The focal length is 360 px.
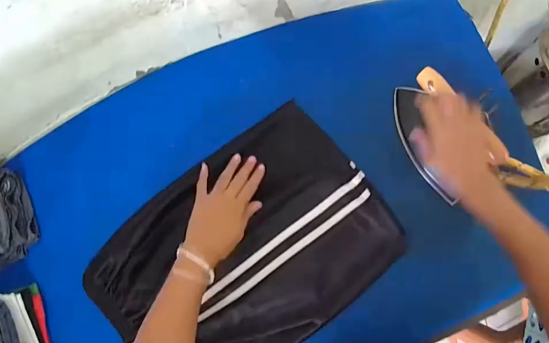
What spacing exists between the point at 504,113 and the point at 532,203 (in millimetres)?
160

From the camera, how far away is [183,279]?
0.376 meters

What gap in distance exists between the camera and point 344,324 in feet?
1.602

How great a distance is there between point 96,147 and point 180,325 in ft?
1.282

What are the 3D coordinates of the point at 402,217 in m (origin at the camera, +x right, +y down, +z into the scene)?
(0.196, 0.066, 0.518)

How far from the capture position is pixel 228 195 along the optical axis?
494 millimetres

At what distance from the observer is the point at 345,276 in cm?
49.8

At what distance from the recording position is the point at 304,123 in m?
0.562

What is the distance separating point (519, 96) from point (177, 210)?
3.785 feet

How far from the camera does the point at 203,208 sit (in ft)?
1.582

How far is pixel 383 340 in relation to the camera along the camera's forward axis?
0.479 metres

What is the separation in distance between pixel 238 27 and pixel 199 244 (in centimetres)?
36.7

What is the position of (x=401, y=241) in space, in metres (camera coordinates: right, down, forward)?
(0.193, 0.103, 0.510)

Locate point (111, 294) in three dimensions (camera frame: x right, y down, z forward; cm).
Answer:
(-25.9, 18.6, 49.4)

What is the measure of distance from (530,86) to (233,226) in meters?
1.143

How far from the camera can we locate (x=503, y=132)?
51.1 cm

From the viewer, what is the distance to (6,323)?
0.450m
